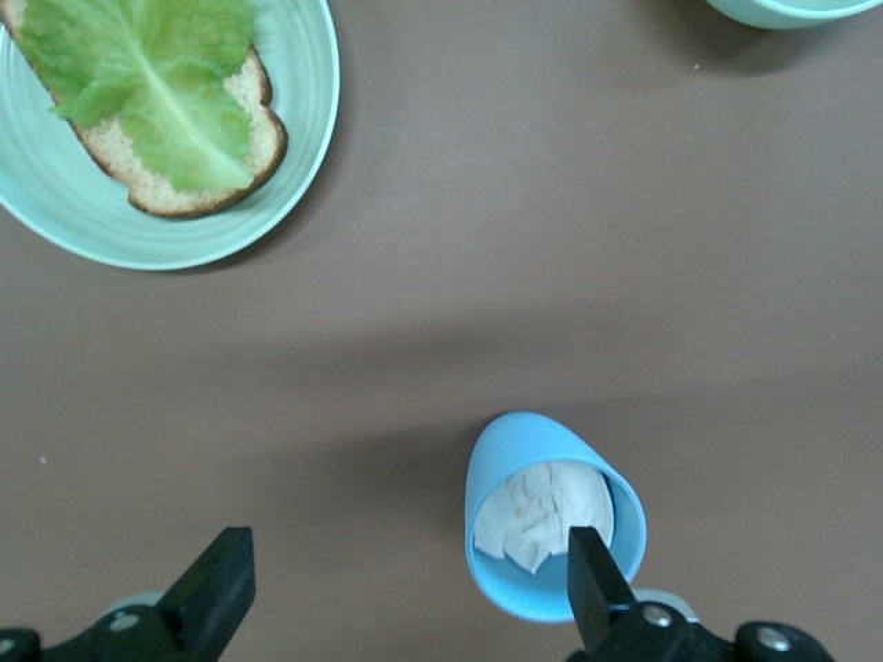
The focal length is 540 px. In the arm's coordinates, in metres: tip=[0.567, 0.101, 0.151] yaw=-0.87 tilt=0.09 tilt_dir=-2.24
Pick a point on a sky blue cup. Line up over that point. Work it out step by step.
Sky blue cup: at (519, 440)
Spot straight below the gripper: (423, 392)
Offset right in the picture ≈ 0.049 m
Offset up in the picture ≈ -0.010 m
Picture right, in the arm's axes = (cos(yaw), sin(yaw)) = (cos(-0.87), sin(-0.87)) = (0.645, -0.764)
Picture up, in the arm's axes = (-sin(yaw), cos(yaw)) = (0.764, 0.645)
Move = offset right × picture right + offset up × picture up = 0.049 × (0.645, -0.764) + (-0.010) × (0.764, 0.645) = (0.024, -0.044) m
New position = tip + move = (0.567, 0.101) + (0.024, -0.044) = (0.591, 0.057) m
Distance to move = √(0.024² + (-0.044)²) = 0.050 m
Lined up before moving (within 0.02 m)? 0.050 ≥ 0.02, so no
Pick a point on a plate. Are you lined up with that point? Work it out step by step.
Plate: at (57, 192)
Spot straight below the gripper: (423, 392)
Offset right in the picture ≈ -0.194 m
Offset up in the picture ≈ 0.122 m
Picture right, in the arm's axes = (cos(yaw), sin(yaw)) = (cos(-0.87), sin(-0.87)) = (0.645, -0.764)
Picture up, in the arm's axes = (-sin(yaw), cos(yaw)) = (0.764, 0.645)
Move = offset right × picture right + offset up × picture up = -0.194 × (0.645, -0.764) + 0.122 × (0.764, 0.645) = (-0.032, 0.227) m
New position = tip + move = (0.567, 0.101) + (-0.032, 0.227) = (0.535, 0.328) m
Distance to move = √((-0.032)² + 0.227²) = 0.229 m
Lined up (within 0.02 m)? 0.229 ≥ 0.02, so no
